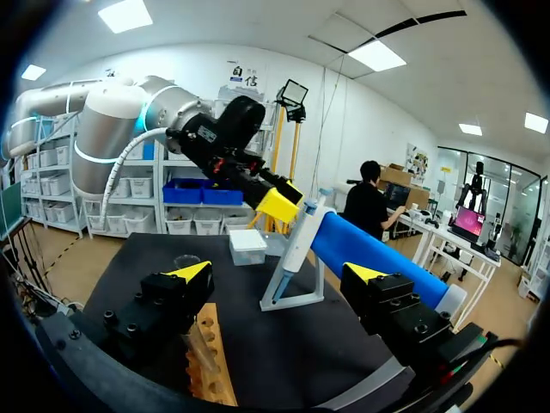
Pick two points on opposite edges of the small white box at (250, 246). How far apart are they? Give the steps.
True span ≈ 11.6 cm
Opposite edges: (229, 248), (266, 245)
Span in the image = √((266 - 229)² + (248 - 245)²) = 37 px
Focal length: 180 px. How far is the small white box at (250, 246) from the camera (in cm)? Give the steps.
Depth = focal length · true span / span in the image = 180 · 11.6 / 37 = 56.4 cm
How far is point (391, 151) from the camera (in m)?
3.079
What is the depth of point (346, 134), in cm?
265.2
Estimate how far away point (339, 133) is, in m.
2.604
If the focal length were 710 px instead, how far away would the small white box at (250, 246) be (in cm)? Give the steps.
Depth = focal length · true span / span in the image = 710 · 11.6 / 37 = 222.6 cm
